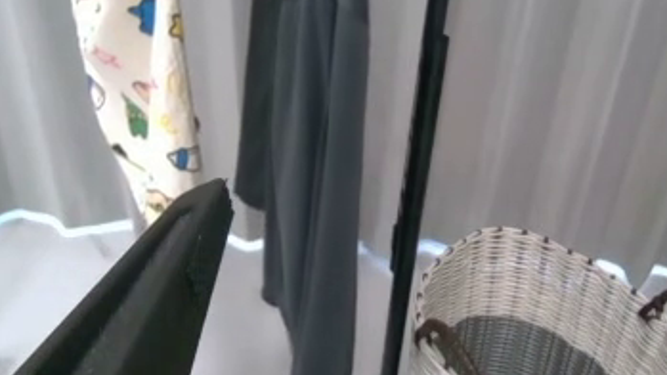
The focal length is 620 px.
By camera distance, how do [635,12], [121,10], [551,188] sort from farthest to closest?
1. [551,188]
2. [635,12]
3. [121,10]

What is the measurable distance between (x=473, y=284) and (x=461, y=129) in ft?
1.801

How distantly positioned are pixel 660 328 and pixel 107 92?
0.680 metres

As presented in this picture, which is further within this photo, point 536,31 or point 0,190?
point 0,190

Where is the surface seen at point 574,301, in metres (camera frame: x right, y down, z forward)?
(0.344, 0.162, 0.834)

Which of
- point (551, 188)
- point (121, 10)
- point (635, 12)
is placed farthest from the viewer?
point (551, 188)

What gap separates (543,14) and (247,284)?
33.30 inches

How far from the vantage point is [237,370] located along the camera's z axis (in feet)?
3.881

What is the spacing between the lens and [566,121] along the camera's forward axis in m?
1.309

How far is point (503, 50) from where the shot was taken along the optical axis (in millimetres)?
1247

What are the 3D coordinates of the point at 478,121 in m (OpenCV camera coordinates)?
(0.323, -0.145, 1.334)

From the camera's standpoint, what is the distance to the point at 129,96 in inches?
25.51

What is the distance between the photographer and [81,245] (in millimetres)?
1465

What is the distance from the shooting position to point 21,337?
48.49 inches

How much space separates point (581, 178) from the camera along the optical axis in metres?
1.377

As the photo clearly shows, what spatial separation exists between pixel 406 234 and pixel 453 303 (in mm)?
195

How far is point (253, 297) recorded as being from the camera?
1.354 metres

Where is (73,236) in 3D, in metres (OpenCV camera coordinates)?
(-0.588, 0.114, 1.495)

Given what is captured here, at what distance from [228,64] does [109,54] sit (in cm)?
69.6

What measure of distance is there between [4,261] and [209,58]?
62.5cm

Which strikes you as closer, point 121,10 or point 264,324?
point 121,10

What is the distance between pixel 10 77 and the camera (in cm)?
139.9

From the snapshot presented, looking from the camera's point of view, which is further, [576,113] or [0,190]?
[0,190]
